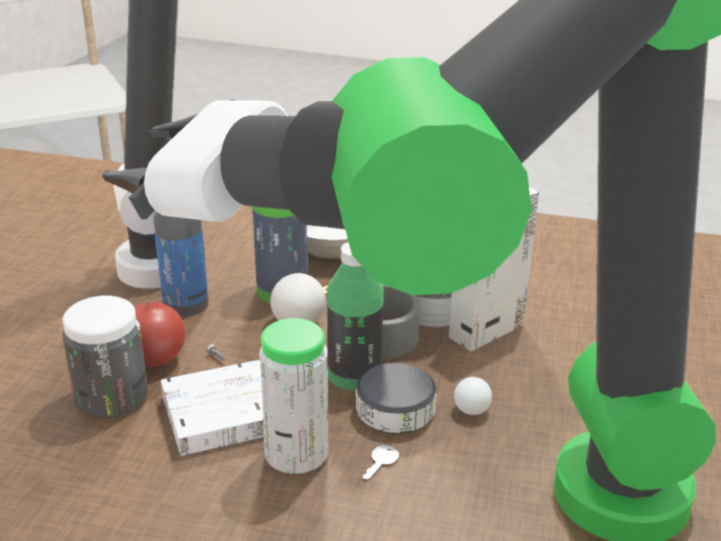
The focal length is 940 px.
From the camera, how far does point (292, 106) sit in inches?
160.38

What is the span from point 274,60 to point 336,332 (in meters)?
3.784

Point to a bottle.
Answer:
[181, 263]

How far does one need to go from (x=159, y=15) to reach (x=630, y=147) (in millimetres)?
611

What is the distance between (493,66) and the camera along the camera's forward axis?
0.519 meters

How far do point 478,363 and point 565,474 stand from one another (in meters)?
0.233

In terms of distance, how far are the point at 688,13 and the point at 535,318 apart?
607 millimetres

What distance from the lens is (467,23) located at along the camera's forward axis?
441.4cm

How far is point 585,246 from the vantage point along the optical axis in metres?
1.339

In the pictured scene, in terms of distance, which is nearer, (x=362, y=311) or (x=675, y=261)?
(x=675, y=261)

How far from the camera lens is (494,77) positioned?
516 mm

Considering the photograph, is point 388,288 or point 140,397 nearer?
point 140,397

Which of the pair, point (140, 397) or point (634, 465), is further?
point (140, 397)

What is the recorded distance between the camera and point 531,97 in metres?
0.521

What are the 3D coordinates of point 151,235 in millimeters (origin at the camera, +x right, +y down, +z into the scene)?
(-267, -44, 1207)

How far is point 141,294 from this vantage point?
1.216 metres

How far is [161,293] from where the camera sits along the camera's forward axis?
1.177 metres

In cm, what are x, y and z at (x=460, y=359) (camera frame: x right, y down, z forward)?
(11.6, 10.4, 110.0)
